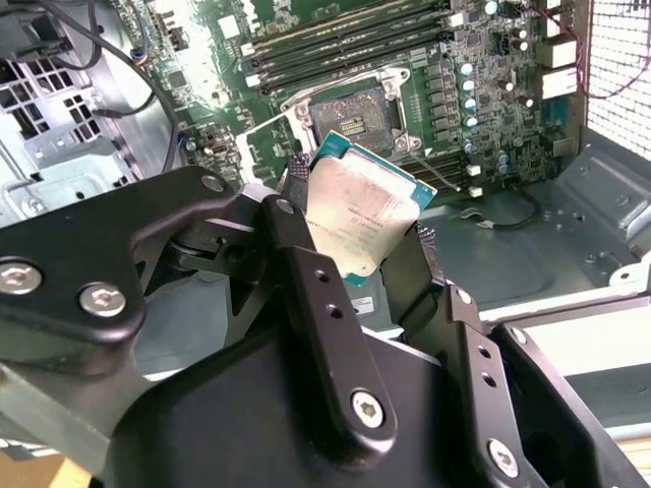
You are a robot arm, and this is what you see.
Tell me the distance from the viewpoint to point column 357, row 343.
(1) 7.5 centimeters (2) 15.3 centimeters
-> 1
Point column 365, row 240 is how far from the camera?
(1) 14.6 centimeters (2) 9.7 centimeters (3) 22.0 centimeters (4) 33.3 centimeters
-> 1
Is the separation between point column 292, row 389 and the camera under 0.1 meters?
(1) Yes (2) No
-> 1
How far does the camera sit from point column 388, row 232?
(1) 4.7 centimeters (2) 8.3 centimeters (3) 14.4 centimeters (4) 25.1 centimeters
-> 3
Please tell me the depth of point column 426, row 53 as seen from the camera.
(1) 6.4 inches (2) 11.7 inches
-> 2
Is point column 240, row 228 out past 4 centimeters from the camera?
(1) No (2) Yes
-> 2
